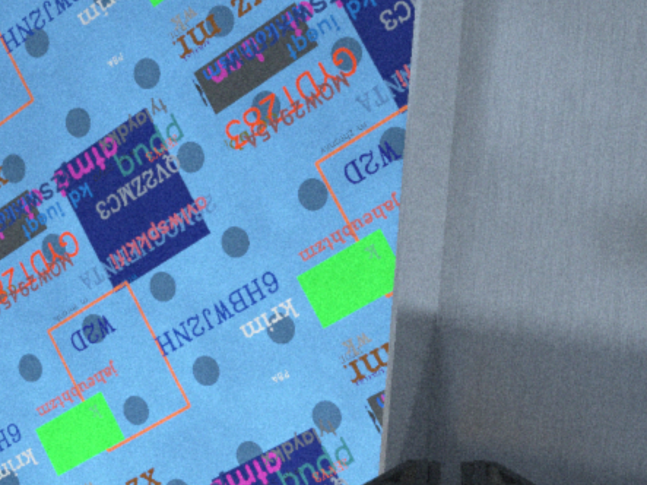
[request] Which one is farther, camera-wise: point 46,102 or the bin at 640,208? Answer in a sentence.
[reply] The more distant is point 46,102.
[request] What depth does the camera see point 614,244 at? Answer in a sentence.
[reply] That's 38.1cm.
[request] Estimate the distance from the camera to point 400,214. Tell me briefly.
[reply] 35.2cm, roughly.
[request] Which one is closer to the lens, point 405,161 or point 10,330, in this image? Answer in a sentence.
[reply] Point 405,161 is nearer the lens.
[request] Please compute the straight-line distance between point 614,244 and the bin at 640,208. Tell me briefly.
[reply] ~2.1cm
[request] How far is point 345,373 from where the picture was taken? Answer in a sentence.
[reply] The depth is 44.5cm.
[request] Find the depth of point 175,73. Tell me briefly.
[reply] 46.8cm or so.
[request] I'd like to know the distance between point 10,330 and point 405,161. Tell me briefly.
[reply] Roughly 29.4cm in a straight line.
